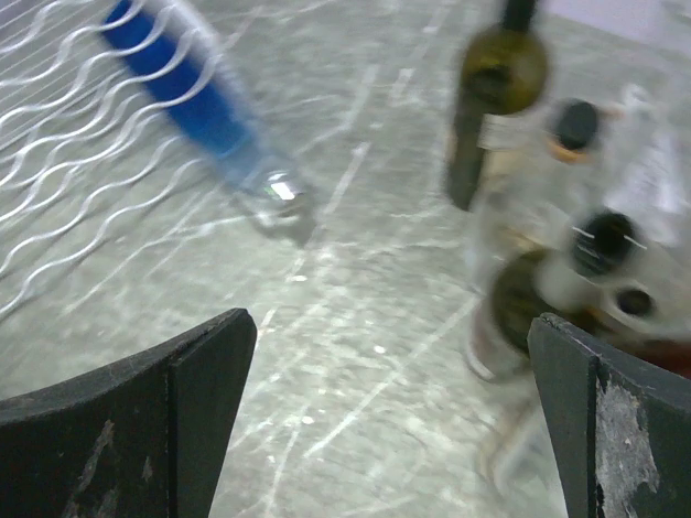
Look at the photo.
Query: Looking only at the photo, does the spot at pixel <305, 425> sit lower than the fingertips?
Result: Yes.
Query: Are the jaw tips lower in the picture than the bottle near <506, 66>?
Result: Yes.
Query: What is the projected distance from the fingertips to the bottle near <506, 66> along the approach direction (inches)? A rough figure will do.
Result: 9in.
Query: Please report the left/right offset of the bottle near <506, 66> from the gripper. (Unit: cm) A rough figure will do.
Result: 7cm right.
